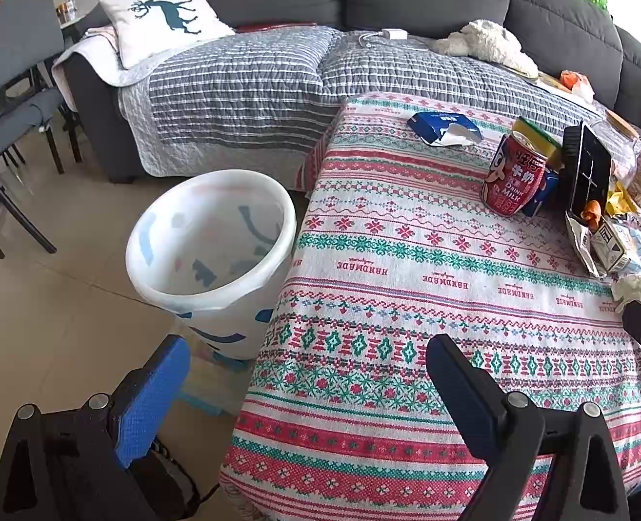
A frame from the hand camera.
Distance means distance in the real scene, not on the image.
[request] Based on this photo, what's the distance between point 342,365 and point 319,271?
[reply] 81 mm
[request] How much farther from the camera is point 268,134 than point 319,271?
[reply] 345 mm
[request] Find the distance between point 383,423 and the camera.
[reply] 164 mm
[request] Tell me how far into the scene point 393,220 sits, measured from the camera.
[reply] 276 mm
[request] How far does the camera sit from point 417,424?
[reply] 162 mm
[request] In this picture, how far from the camera is point 262,194?
[reply] 323 mm
[request] is point 342,365 further away than 100 mm from cam
Write 1 for yes and 0 for no.
[reply] 1
[request] Please determine how far apart point 268,134 and point 393,220 are.
[reply] 426 mm
